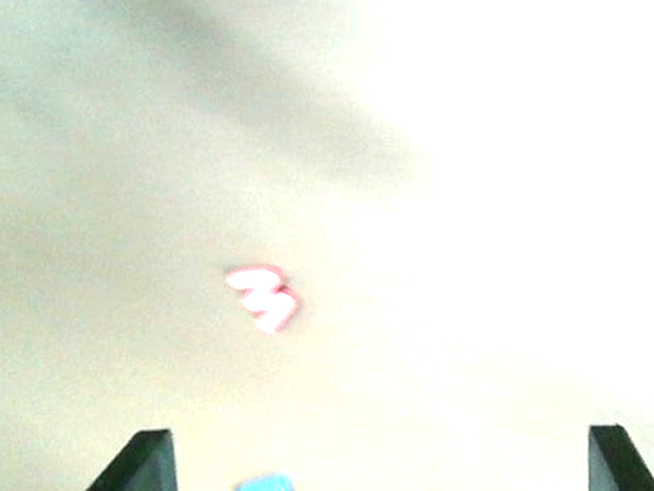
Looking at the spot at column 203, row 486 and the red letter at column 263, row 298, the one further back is the spot at column 203, row 486.
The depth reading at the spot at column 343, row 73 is 13 inches.
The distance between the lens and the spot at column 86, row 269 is 16 inches.
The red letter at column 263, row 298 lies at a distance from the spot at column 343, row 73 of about 5 inches.
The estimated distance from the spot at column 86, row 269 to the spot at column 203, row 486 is 6 inches.
